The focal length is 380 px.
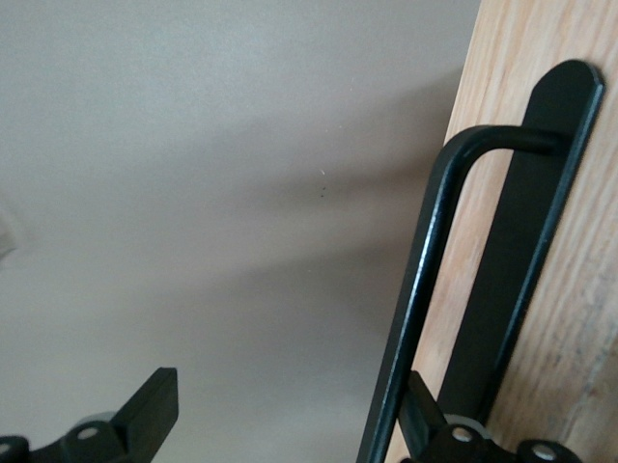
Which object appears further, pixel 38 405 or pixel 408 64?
pixel 38 405

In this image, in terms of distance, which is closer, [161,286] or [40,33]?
[40,33]

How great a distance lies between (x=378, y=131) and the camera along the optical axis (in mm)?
351

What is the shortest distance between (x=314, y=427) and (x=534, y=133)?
0.45 meters

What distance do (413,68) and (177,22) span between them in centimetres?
20.8

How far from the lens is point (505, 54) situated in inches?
6.20

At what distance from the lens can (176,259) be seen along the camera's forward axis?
38.2 centimetres

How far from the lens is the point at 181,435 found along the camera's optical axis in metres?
0.46

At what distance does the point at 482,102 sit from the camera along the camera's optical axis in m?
0.17

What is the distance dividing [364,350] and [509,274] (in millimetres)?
320

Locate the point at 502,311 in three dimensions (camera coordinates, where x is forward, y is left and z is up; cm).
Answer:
(13.5, -6.9, -2.7)

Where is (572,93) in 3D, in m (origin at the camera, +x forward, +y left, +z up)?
(0.118, -0.082, 0.046)

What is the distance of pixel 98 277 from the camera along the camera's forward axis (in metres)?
0.38

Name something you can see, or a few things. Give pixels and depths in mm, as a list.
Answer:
- black mounting strip (526,242): 129 mm
- wood panel (579,319): 110 mm
- thin black bar handle (425,280): 112 mm

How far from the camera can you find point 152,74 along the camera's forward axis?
1.066 ft

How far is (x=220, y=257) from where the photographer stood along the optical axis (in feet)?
1.26

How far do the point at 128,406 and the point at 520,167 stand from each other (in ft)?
0.51

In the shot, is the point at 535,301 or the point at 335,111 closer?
the point at 535,301
